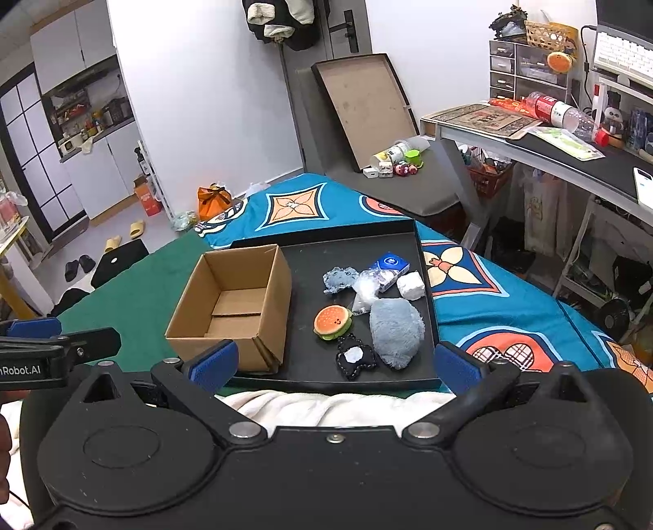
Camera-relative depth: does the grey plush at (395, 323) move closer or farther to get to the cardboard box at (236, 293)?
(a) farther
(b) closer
a
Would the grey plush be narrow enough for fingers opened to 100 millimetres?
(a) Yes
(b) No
a
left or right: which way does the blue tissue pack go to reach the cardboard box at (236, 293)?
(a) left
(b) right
a
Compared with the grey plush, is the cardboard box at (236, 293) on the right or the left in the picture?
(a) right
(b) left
b
